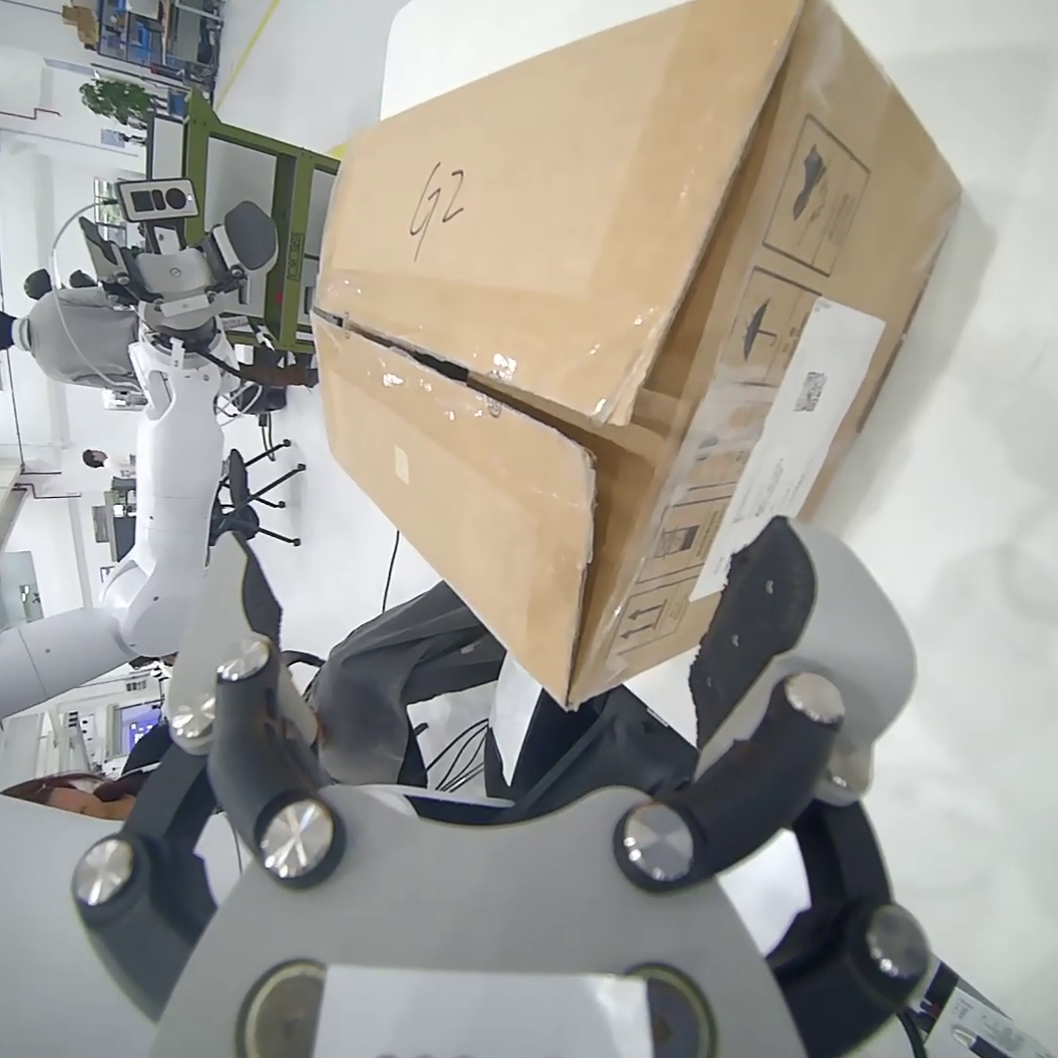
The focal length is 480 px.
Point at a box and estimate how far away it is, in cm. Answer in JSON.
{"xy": [621, 285], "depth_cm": 13.9}
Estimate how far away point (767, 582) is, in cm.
8.6
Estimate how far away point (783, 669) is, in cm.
7.4
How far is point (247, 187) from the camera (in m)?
1.504
